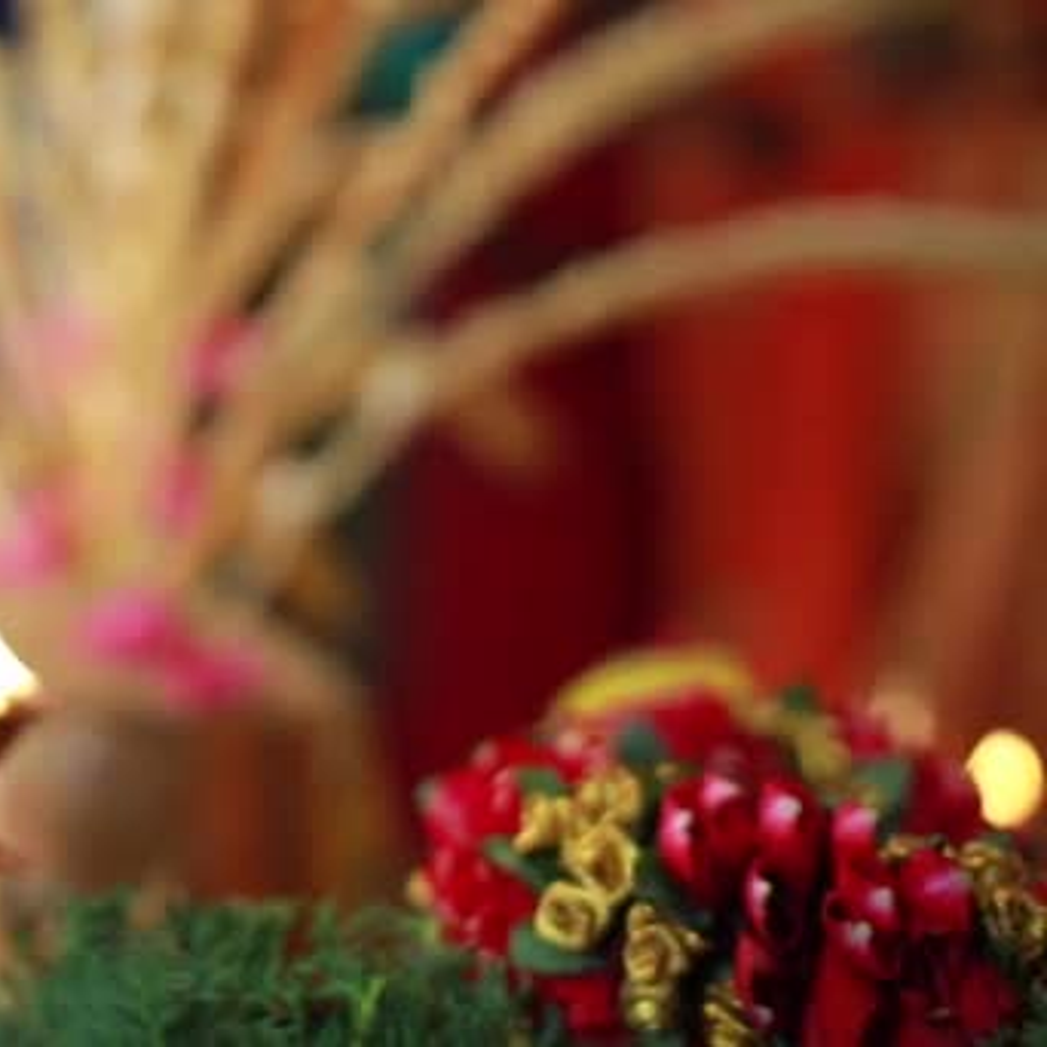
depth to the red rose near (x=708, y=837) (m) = 1.5
